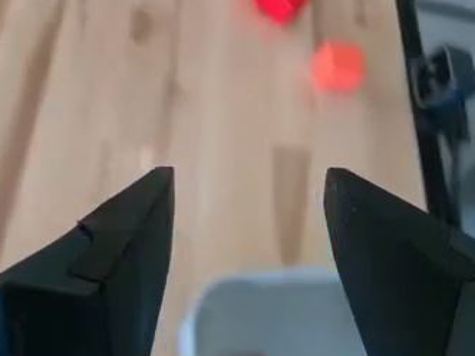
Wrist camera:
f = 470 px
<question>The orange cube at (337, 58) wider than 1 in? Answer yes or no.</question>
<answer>yes</answer>
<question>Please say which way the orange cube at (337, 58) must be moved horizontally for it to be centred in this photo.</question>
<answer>left</answer>
